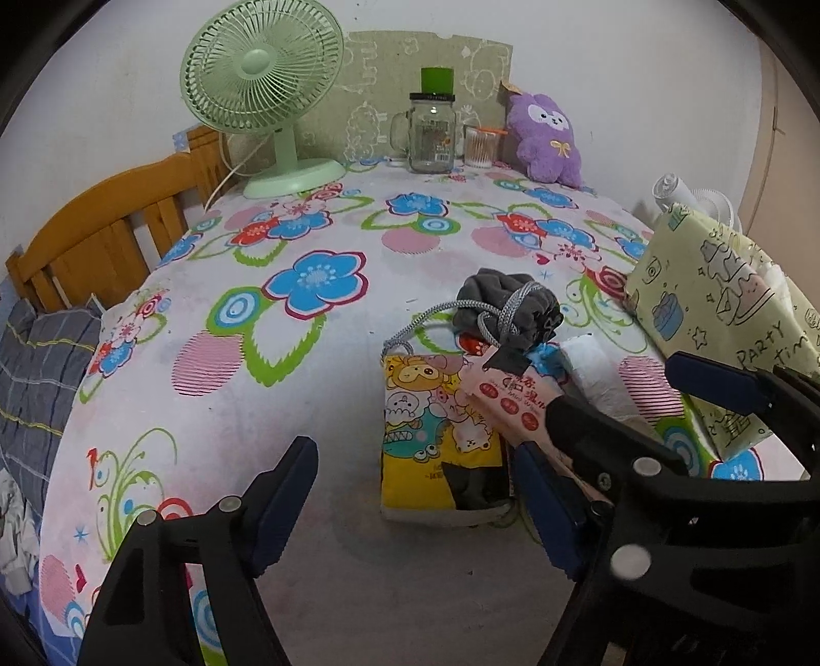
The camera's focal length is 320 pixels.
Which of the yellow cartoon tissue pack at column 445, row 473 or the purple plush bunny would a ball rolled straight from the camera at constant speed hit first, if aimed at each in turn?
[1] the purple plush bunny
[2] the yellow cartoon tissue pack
2
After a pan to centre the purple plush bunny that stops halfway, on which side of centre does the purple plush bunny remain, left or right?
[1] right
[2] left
1
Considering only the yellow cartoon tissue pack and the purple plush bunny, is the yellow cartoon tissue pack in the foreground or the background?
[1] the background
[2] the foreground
2
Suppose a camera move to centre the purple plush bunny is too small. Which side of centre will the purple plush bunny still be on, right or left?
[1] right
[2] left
1
